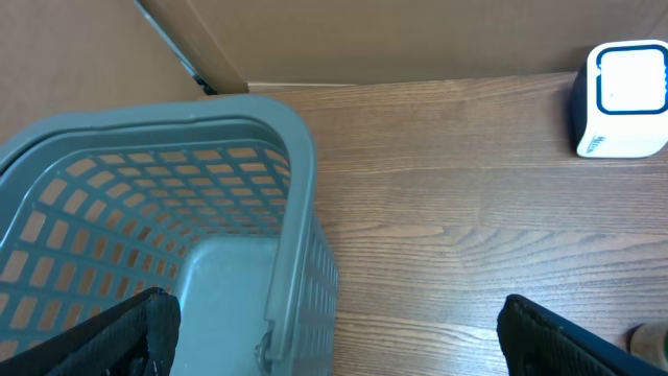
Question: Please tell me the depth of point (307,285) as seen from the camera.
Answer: 10.0 inches

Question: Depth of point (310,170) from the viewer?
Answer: 8.3 inches

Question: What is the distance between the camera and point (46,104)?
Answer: 17.6 inches

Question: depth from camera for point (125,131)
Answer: 10.9 inches

